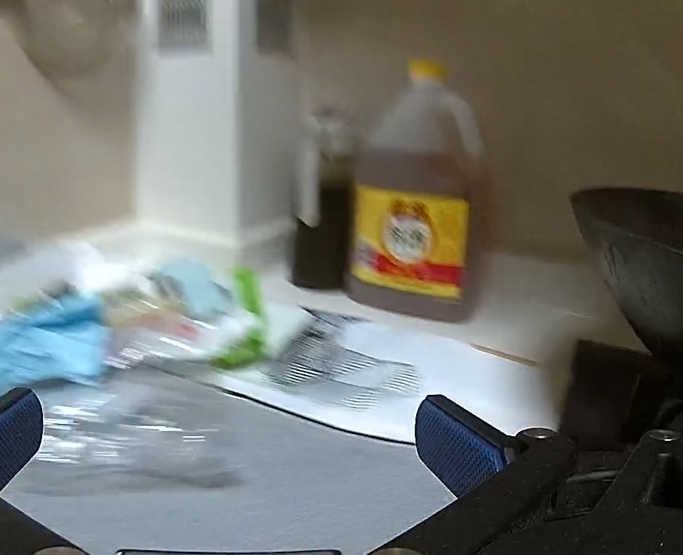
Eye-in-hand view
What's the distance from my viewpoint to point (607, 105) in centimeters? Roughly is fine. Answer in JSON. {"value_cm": 55}
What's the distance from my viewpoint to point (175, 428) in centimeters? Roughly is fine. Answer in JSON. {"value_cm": 35}
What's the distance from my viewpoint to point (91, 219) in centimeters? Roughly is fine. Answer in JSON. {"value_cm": 61}
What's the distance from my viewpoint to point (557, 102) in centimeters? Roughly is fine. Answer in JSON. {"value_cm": 58}
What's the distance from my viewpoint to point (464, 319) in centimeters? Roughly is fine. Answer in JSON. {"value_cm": 58}
